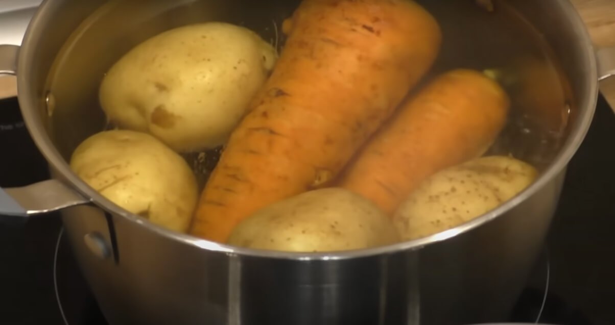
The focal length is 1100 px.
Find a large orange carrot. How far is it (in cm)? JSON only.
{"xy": [428, 137], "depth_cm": 48.8}
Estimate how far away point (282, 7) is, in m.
0.539
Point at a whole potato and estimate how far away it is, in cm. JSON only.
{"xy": [187, 83], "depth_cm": 48.0}
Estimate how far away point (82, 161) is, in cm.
45.4
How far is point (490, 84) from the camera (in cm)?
50.5
